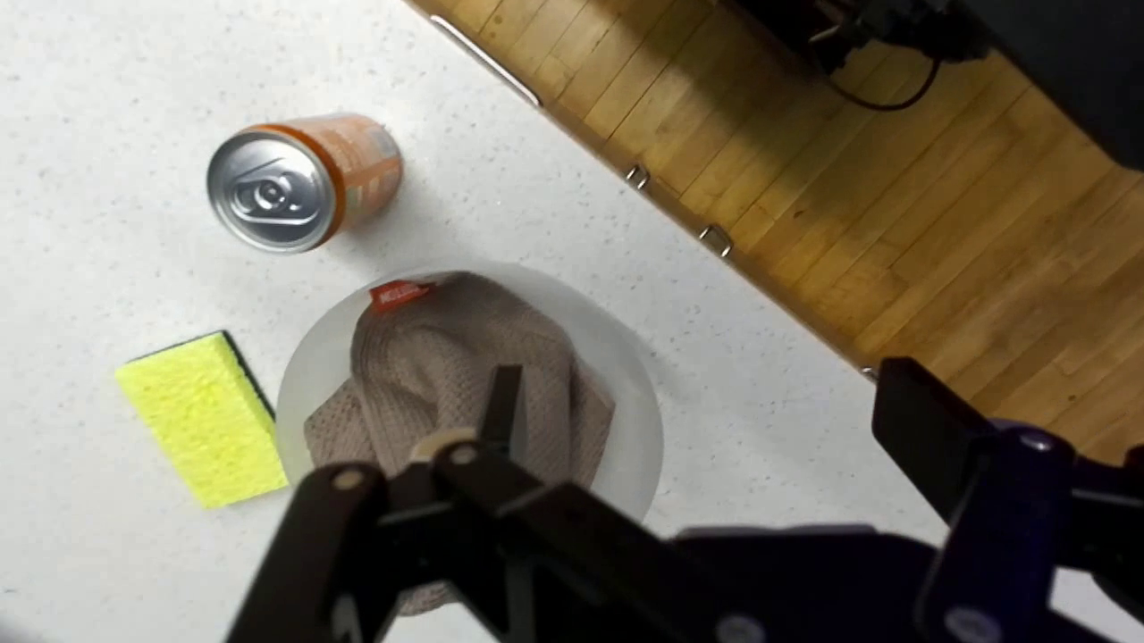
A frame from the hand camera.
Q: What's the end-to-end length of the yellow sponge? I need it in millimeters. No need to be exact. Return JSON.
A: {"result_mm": 109}
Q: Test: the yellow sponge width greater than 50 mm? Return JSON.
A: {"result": true}
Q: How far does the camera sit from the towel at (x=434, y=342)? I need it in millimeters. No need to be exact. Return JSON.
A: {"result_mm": 336}
